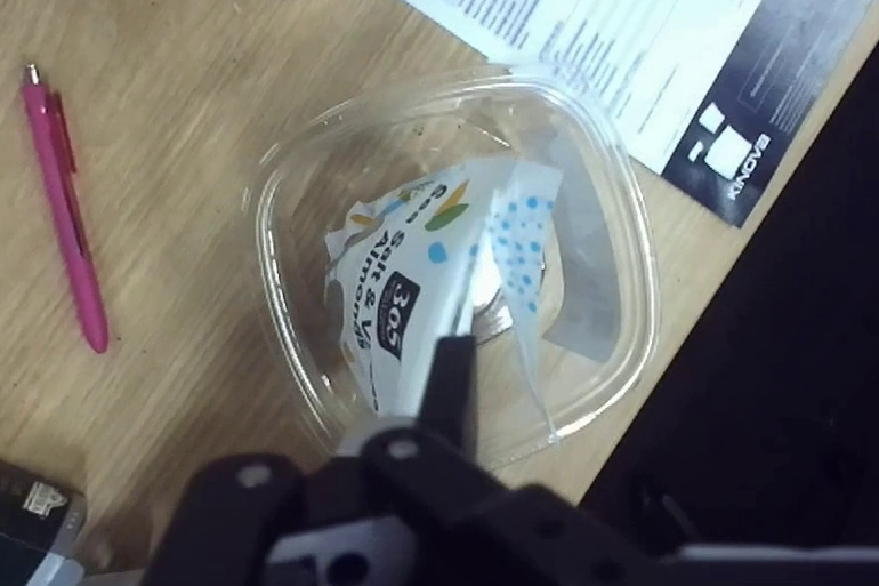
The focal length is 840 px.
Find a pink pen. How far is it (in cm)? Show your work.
Position in the image: (45, 103)
Endpoints: (33, 64), (103, 351)
Size in the image = √((103 - 33)² + (351 - 64)²) = 295 px
Real size ≈ 13.8 cm
Depth = focal length · real size / size in the image = 840 · 13.8 / 295 = 39.3 cm
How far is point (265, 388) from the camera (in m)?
0.448
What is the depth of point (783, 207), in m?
1.468
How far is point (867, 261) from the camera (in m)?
1.545
